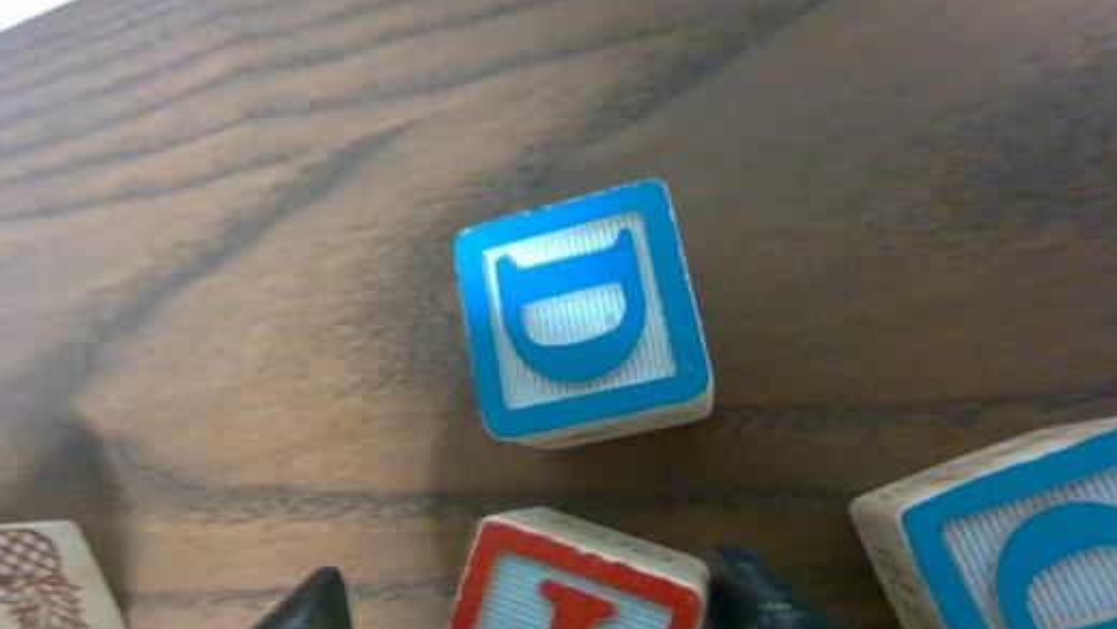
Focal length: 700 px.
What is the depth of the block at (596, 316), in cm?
9.3
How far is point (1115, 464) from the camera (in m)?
0.073
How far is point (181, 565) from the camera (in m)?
0.137
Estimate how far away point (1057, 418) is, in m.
0.101
